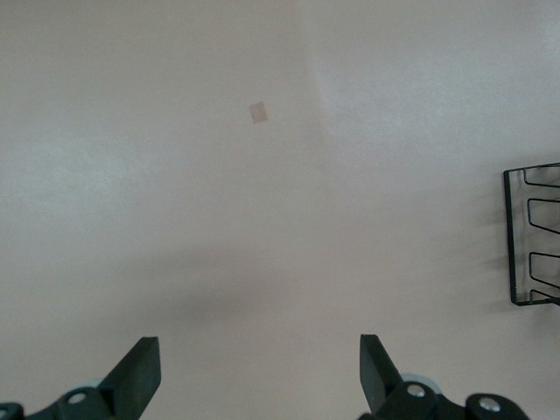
How far does the camera sit from the rack located at x=531, y=235? Tell me briefly. Approximately 549 mm.
From this vantage point, how far off is the spot at pixel x=199, y=193? Tell me briefly. Roughly 562 mm.
How far is the spot at pixel x=17, y=332 located from the rack located at x=531, y=235? Tell me briefly. About 901 mm apart.
How far back from the lens is the spot at pixel x=421, y=119? Tell me briefly. Depth: 536 mm.
Which has the larger distance to the camera, the spot at pixel x=17, y=332 or the spot at pixel x=418, y=391? Tell me briefly. Probably the spot at pixel x=17, y=332.
Can you tell if the spot at pixel x=51, y=174 is more than 1000 mm away from the camera? no
Need depth of the spot at pixel x=395, y=30 from the camera. Tell me briefly. 523 mm from the camera.
How distant is the spot at pixel x=421, y=119 from the spot at pixel x=521, y=303? Answer in a sentence. I'd say 349 mm.
